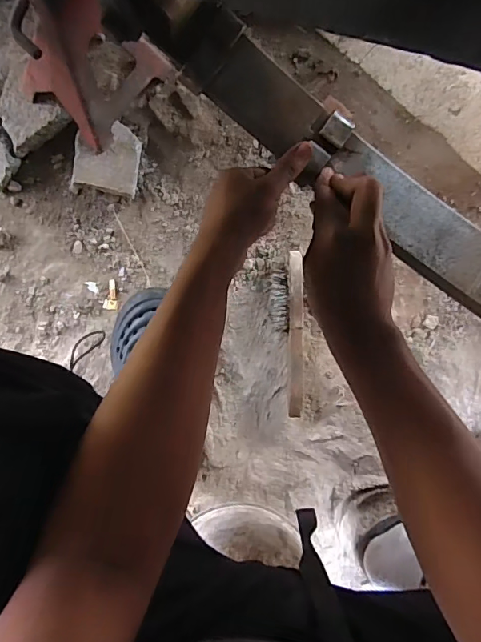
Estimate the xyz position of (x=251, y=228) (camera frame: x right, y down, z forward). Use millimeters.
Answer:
(10, -81, 389)

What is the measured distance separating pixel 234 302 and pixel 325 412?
8.40 inches

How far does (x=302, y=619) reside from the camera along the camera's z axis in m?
0.413

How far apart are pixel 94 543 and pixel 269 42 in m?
0.724

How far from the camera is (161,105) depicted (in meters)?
0.689

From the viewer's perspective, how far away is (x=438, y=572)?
0.322 m

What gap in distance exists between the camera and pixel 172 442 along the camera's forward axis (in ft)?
1.092

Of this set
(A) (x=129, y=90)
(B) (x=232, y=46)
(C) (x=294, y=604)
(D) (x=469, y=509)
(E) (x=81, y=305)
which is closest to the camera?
(D) (x=469, y=509)

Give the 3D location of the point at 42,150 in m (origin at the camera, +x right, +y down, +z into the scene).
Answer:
(-0.319, -0.275, 0.708)

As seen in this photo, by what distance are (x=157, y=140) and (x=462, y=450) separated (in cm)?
60.9

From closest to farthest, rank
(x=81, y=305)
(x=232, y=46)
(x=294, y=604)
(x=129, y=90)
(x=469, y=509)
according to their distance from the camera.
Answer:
(x=469, y=509) → (x=232, y=46) → (x=294, y=604) → (x=129, y=90) → (x=81, y=305)

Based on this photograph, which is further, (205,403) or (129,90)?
(129,90)

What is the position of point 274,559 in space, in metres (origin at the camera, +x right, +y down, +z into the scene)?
(0.042, 0.293, 0.582)

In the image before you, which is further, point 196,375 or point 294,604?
point 294,604

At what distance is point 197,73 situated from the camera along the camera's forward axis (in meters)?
0.392

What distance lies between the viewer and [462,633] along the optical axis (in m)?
0.306

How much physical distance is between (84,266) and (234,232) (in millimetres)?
424

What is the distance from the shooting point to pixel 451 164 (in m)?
0.696

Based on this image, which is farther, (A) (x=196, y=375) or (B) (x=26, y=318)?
(B) (x=26, y=318)

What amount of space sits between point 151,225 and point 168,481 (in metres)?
0.480

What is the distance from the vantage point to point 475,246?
45.0 centimetres

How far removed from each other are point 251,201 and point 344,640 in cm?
37.6

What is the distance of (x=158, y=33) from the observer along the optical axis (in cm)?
36.5
